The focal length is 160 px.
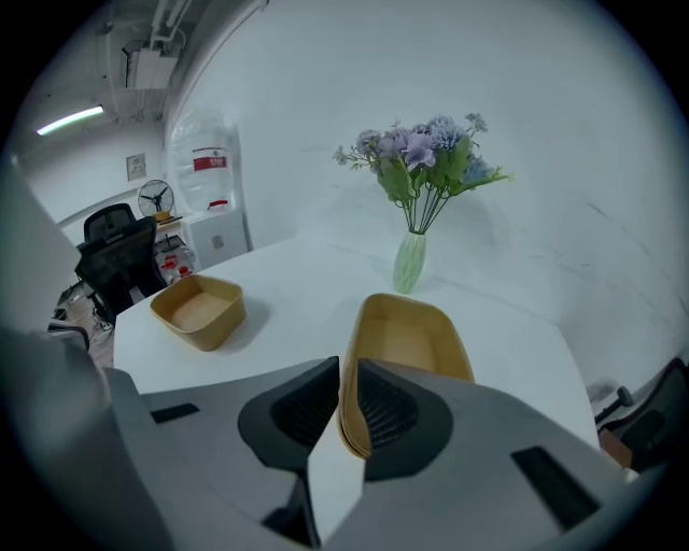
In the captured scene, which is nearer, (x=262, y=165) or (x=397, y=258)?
(x=397, y=258)

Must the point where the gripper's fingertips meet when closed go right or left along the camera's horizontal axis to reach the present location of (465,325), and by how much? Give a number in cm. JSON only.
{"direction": "right", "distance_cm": 23.1}

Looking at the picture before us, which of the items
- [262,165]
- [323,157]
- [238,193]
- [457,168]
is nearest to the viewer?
[457,168]

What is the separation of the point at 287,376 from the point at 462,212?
428mm

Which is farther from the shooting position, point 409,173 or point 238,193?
point 238,193

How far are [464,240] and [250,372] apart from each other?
0.480m

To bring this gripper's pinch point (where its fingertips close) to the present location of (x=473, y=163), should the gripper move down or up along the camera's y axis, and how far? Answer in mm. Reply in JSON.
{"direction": "up", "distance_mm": 209}

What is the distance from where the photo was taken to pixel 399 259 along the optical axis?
30.8 centimetres

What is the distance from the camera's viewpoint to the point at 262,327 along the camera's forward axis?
231 mm

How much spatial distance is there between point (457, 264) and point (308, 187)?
20.02 inches

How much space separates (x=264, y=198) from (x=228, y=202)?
29.5 cm

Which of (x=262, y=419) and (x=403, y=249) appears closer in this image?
(x=262, y=419)

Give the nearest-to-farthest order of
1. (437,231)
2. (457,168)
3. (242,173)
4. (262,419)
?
(262,419) < (457,168) < (437,231) < (242,173)

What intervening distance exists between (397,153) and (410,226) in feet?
0.426

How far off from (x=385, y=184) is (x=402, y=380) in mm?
285

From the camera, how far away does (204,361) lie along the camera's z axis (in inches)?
6.51

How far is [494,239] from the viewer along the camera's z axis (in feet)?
0.946

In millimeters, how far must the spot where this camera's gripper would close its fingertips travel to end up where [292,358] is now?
120

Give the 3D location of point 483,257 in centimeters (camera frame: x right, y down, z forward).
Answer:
(32.9, -5.3, 31.8)

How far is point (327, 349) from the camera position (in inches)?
8.34

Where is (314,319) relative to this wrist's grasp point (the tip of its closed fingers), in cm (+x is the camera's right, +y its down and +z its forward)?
(-4.5, 1.2, 15.2)

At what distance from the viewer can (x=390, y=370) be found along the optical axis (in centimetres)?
8.6

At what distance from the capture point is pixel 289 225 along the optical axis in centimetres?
62.0

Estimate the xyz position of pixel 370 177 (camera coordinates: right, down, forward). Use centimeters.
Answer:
(6.4, -27.1, 38.2)

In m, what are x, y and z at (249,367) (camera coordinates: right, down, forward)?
(-0.124, 0.112, 0.174)

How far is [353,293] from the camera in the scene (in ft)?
1.070

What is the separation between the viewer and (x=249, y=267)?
38.5 centimetres
